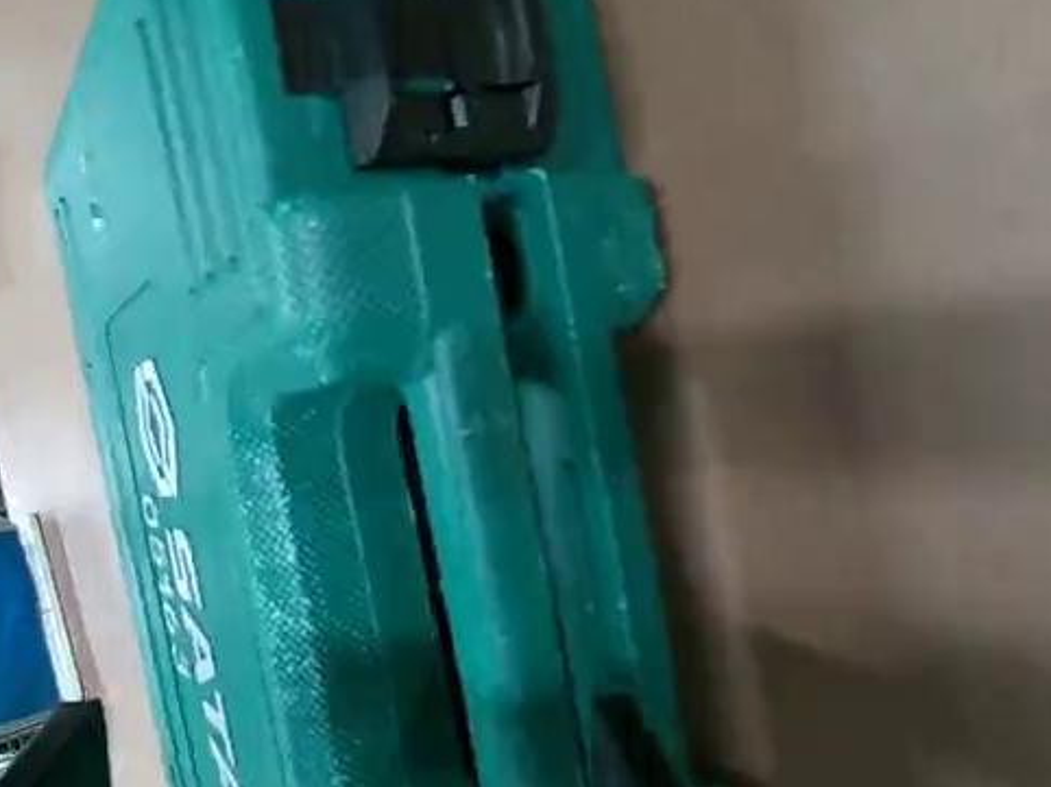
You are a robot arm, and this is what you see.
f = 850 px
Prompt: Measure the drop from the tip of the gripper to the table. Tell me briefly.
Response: The fingertips are 0.090 metres off the table.

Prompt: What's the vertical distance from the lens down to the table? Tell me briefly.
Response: The lens's height over the table is 0.155 metres.

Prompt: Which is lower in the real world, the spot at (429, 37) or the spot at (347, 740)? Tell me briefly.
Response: The one that's lower is the spot at (429, 37).

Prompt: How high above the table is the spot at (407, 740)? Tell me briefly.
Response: Relative to the table, the height of the spot at (407, 740) is 0.071 metres.

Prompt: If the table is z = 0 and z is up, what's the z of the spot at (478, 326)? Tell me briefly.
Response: Measured up from the table, the spot at (478, 326) is at 0.059 metres.

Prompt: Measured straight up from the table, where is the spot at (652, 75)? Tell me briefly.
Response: The spot at (652, 75) is 0.000 metres above the table.

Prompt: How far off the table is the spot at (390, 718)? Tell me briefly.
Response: Relative to the table, the height of the spot at (390, 718) is 0.073 metres.

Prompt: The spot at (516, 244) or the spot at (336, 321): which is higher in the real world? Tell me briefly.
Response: The one that's higher is the spot at (336, 321).

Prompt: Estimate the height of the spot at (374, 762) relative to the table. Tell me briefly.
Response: The spot at (374, 762) is 0.078 metres above the table.

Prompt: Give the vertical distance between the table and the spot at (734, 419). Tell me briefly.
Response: The spot at (734, 419) is 0.000 metres above the table.

